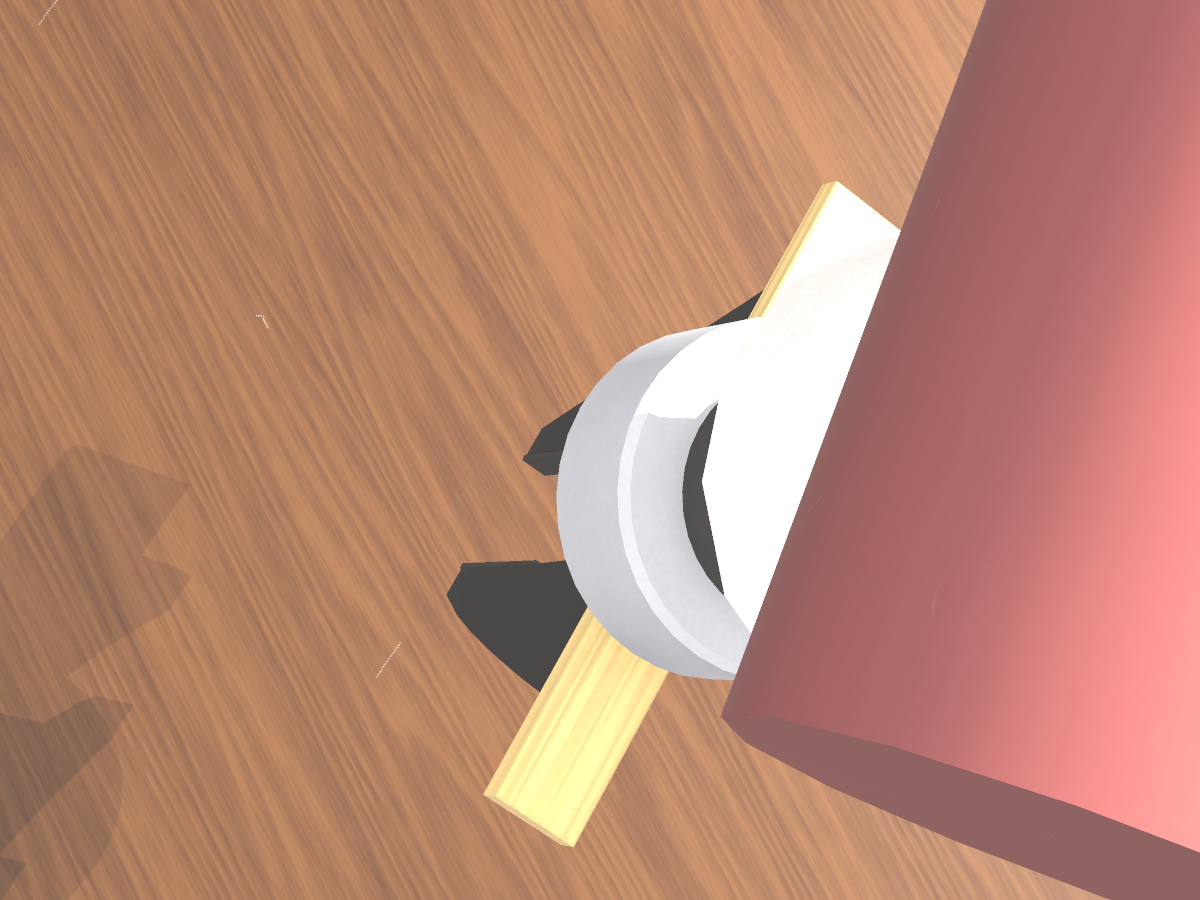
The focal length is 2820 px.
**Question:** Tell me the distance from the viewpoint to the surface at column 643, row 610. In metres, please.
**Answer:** 0.447 metres

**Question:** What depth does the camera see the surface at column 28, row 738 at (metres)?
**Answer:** 0.642 metres

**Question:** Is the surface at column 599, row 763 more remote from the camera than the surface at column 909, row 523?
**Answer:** Yes

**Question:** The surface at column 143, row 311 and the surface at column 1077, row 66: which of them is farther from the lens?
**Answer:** The surface at column 143, row 311

